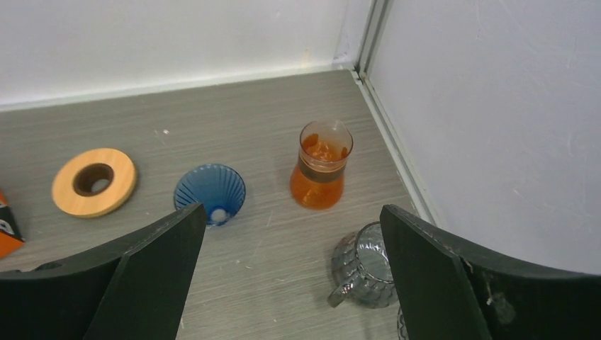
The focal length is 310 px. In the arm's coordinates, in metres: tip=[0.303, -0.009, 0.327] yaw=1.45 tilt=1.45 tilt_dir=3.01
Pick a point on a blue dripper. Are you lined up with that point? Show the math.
Blue dripper: pixel (210, 193)
Where the gripper would land if lowered straight down: (284, 314)
Error right in the picture ≈ -0.112 m
Error up in the picture ≈ 0.158 m
Picture right, in the arm's axes = (cos(yaw), sin(yaw)) = (cos(1.45), sin(1.45)) = (0.121, 0.993)
Picture up, in the arm's axes = (-sin(yaw), cos(yaw)) = (-0.993, 0.121)
Move = error right · picture right + error up · picture up = -0.112 · (0.121, 0.993) + 0.158 · (-0.993, 0.121) = (-0.170, -0.092) m
New position = tip + move = (0.303, -0.009) + (-0.170, -0.092) = (0.133, -0.101) m
Length of the move = √((-0.170)² + (-0.092)²) = 0.193 m
Lined up (within 0.02 m)? 0.193 ≥ 0.02, so no
